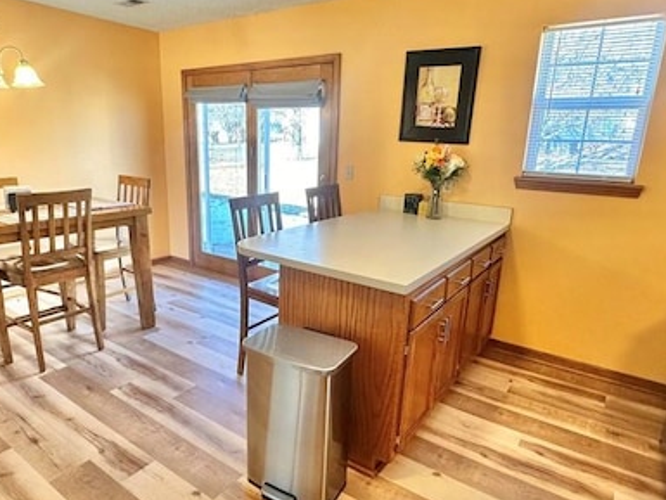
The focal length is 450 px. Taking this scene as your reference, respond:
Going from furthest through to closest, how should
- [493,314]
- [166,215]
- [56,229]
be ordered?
1. [166,215]
2. [493,314]
3. [56,229]

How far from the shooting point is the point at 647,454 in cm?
211

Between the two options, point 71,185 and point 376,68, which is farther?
point 71,185

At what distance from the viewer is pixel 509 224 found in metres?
2.82

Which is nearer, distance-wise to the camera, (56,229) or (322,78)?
(56,229)

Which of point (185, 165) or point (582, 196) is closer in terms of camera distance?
point (582, 196)

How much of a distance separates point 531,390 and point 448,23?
225cm

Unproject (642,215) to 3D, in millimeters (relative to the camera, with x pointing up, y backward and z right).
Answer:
(180, -2490, 1637)

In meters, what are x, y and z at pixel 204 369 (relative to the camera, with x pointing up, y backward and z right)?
(-0.72, -2.61, -0.78)

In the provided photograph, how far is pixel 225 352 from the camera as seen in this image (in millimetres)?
2833

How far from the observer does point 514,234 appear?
9.33 ft

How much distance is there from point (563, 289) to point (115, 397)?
264 cm

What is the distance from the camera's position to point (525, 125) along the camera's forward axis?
8.88 ft

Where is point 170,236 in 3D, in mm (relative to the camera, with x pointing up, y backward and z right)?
(145, -4784, -1803)

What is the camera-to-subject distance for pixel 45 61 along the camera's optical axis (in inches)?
137

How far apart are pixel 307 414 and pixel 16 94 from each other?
11.4 ft

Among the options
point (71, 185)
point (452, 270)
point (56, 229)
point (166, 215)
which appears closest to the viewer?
point (452, 270)

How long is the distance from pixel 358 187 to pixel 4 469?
2.64m

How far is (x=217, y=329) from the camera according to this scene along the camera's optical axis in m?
3.17

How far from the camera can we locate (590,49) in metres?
2.51

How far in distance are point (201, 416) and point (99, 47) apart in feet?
11.1

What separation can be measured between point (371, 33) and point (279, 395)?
2578mm

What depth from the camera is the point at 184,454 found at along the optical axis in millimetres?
1914
